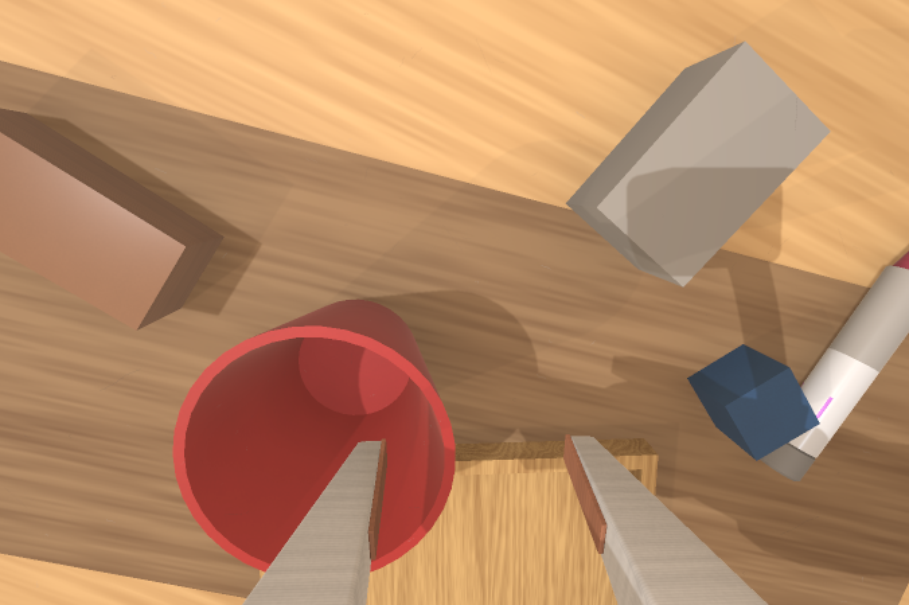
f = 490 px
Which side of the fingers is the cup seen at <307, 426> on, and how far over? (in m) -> left by 0.061 m
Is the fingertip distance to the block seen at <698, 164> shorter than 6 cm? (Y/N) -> N
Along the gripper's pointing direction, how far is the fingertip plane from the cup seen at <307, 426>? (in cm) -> around 5.7 cm
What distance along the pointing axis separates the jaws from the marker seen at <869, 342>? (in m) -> around 0.069 m
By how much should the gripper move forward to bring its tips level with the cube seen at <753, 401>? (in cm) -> around 5.4 cm
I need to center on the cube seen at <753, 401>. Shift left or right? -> right
